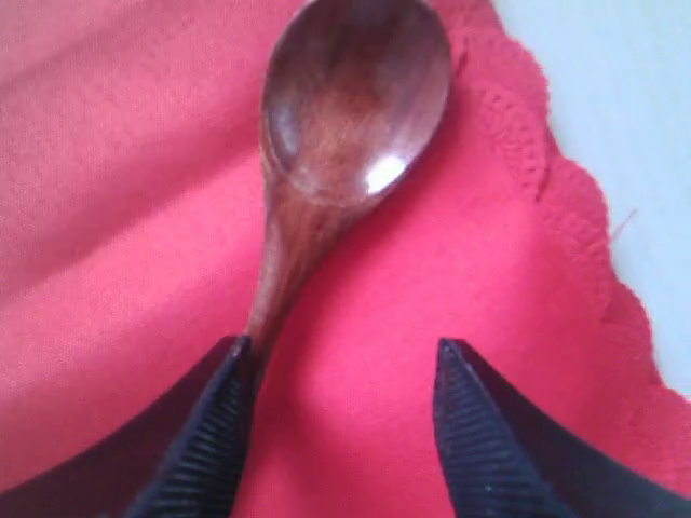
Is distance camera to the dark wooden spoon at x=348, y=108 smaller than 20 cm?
yes
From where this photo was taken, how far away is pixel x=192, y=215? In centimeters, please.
Somewhere near 13.2 cm.
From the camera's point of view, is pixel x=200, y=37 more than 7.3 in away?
no
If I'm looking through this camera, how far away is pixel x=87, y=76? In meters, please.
About 0.123 m from the camera.
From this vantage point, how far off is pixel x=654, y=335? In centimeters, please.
Estimated at 15.8 cm.
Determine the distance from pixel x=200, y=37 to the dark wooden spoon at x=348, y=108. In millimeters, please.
approx 38 mm
